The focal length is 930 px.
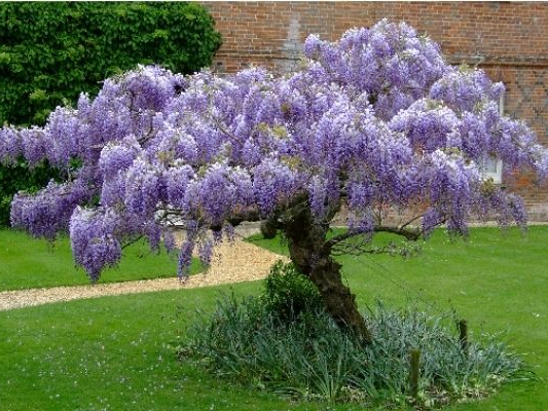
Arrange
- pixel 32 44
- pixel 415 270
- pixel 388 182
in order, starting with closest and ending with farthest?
pixel 388 182
pixel 415 270
pixel 32 44

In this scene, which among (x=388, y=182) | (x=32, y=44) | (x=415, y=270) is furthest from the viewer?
(x=32, y=44)

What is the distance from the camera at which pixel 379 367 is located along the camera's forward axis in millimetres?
8250

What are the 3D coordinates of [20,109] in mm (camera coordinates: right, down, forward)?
(-4476, -1694, 16350)

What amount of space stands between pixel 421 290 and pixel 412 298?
29 centimetres

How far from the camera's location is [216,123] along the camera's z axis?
7.46m

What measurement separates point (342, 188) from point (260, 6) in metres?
11.0

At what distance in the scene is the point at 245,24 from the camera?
17.3m

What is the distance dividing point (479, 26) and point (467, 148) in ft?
38.4

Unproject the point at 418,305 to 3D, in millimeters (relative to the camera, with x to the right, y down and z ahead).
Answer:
(1784, 1234, 11376)

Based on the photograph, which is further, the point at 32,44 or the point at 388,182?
the point at 32,44

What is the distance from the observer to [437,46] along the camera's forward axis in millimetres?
8675

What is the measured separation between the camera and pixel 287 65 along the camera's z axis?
1728 centimetres

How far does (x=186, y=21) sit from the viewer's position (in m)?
16.8

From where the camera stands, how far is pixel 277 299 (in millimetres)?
9320

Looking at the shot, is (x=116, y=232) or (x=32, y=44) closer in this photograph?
(x=116, y=232)

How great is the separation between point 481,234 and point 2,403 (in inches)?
434

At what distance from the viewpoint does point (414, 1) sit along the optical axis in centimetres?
1815

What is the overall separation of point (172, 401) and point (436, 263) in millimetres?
7196

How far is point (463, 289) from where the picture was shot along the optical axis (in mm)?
12557

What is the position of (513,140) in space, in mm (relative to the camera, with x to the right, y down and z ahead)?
(2083, -568, 8030)

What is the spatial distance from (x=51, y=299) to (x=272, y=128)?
5.93m

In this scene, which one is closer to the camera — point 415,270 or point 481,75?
point 481,75
